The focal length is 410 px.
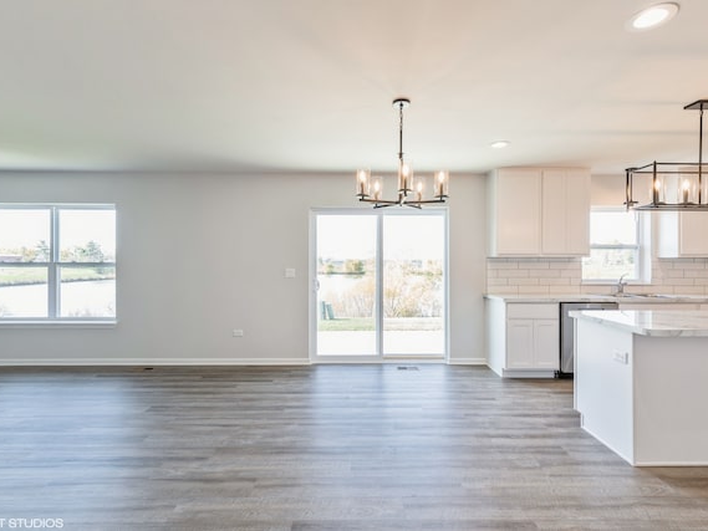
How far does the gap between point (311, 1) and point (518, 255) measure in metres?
3.96

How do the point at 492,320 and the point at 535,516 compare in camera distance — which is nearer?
the point at 535,516

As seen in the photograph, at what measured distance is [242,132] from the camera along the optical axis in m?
3.62

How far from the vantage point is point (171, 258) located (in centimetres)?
526

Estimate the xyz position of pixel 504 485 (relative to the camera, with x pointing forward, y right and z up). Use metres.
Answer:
(2.39, 0.88, -1.28)

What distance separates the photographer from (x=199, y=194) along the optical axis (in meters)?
5.27

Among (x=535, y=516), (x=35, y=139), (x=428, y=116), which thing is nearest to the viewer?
(x=535, y=516)

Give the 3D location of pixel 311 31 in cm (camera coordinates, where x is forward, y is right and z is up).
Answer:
(202, -20, 114)

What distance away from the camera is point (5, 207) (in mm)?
5328

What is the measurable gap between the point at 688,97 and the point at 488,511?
9.64 ft

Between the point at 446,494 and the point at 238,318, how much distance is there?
3.62m

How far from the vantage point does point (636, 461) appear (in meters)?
2.59

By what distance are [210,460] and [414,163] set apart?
11.7 feet

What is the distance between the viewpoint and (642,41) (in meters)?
2.06

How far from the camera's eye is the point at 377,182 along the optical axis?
2950mm

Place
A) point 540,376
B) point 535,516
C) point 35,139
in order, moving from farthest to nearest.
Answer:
point 540,376
point 35,139
point 535,516

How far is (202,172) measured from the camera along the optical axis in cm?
520

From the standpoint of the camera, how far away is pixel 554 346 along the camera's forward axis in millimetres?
4635

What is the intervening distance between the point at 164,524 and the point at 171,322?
3.50 meters

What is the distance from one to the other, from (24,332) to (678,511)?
6560 millimetres

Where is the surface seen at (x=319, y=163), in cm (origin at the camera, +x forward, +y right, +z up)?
(474, -39, 117)

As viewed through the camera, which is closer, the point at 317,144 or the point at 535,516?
the point at 535,516
